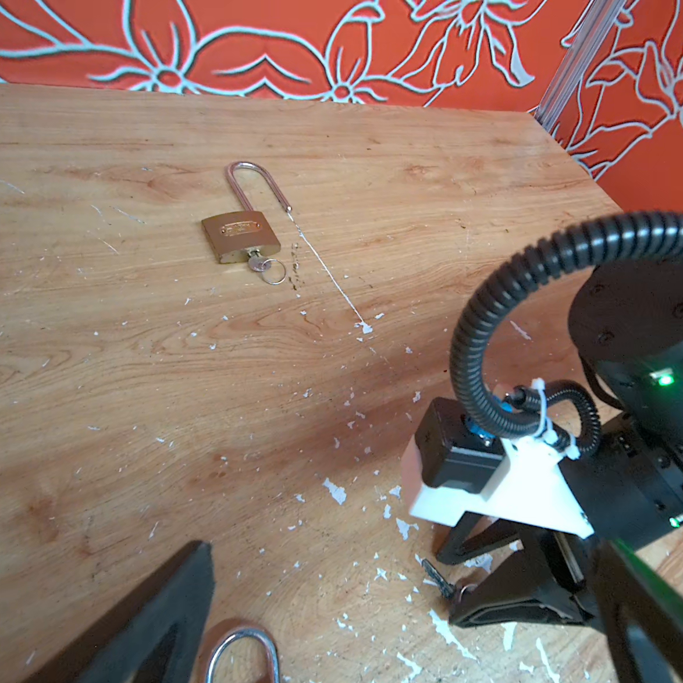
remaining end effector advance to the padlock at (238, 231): 30 cm
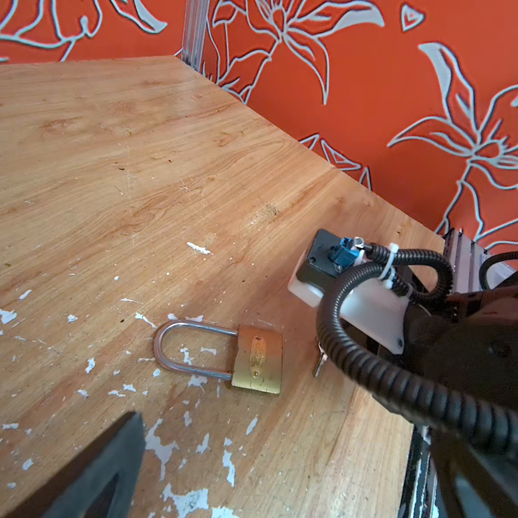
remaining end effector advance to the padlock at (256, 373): 13 cm
